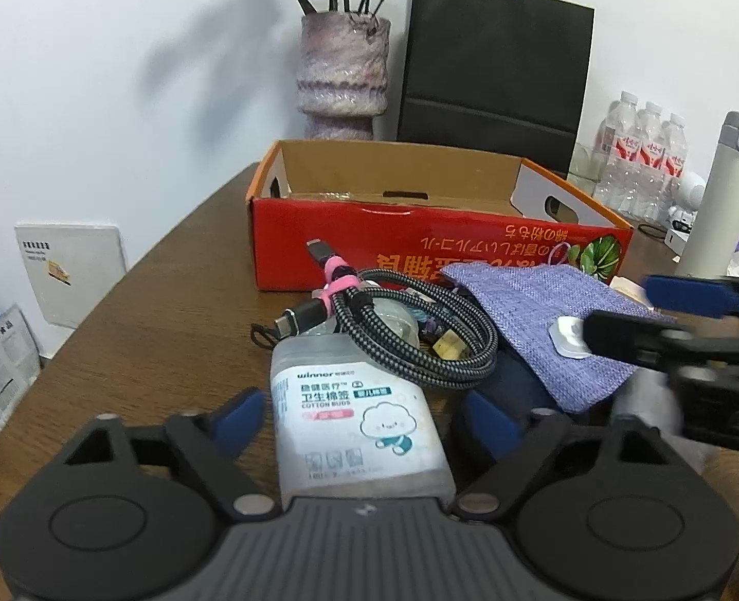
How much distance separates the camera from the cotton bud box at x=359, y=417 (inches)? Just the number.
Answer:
5.4
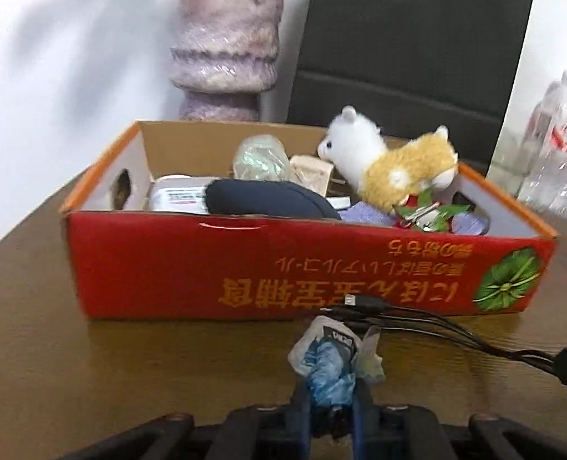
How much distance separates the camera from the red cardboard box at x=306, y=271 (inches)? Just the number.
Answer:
9.0
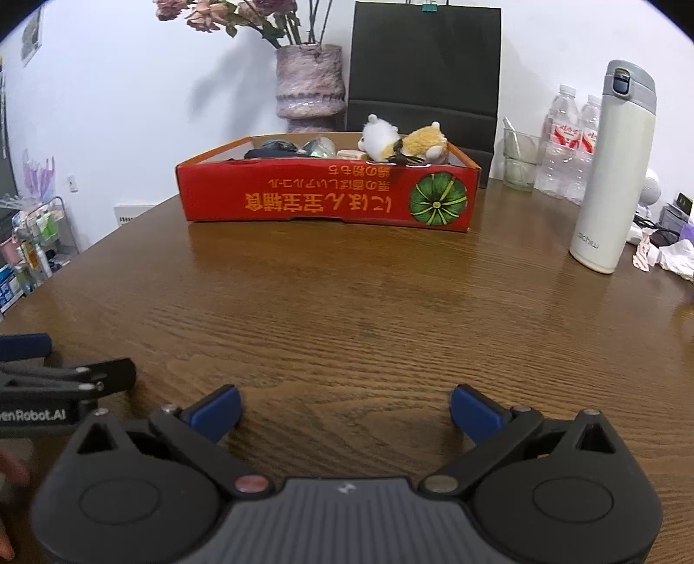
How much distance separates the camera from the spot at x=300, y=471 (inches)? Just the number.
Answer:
4.9
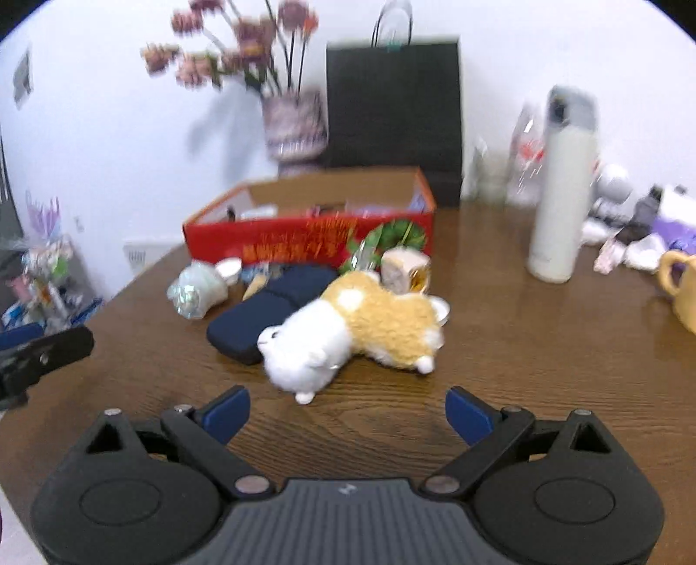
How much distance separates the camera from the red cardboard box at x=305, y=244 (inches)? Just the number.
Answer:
15.0
